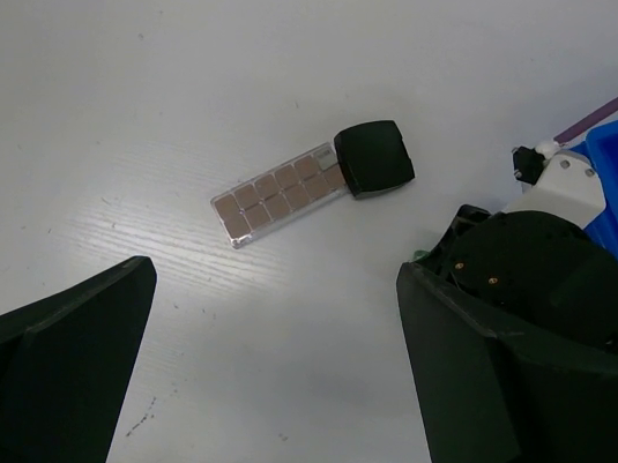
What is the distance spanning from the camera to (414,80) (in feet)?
1.531

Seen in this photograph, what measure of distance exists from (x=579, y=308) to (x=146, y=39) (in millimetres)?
427

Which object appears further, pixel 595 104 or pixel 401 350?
pixel 595 104

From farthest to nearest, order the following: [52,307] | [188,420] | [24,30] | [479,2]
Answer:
[479,2] → [24,30] → [188,420] → [52,307]

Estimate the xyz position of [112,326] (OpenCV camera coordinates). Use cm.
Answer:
(-5.2, 2.5, 11.7)

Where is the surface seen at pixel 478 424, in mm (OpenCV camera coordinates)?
(33, 37, 89)

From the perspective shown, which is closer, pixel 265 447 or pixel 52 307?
pixel 52 307

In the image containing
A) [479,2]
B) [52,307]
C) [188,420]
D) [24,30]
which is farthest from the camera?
[479,2]

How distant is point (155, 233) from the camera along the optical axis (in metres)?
0.410

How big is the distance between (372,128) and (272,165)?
101mm

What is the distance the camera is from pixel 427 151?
0.457 metres

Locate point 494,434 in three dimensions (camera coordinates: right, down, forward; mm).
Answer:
(33, 36, 82)

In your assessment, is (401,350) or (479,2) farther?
(479,2)

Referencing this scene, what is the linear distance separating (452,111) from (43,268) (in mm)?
420

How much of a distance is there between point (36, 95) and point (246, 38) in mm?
209

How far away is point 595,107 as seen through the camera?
492 millimetres

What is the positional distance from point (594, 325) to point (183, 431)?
0.329 meters

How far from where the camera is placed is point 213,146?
0.428 metres

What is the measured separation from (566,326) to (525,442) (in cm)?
13.8

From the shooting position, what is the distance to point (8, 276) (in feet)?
1.273

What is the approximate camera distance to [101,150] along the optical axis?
0.413 metres

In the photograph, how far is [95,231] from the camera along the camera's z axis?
403 millimetres

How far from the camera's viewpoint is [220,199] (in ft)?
1.350
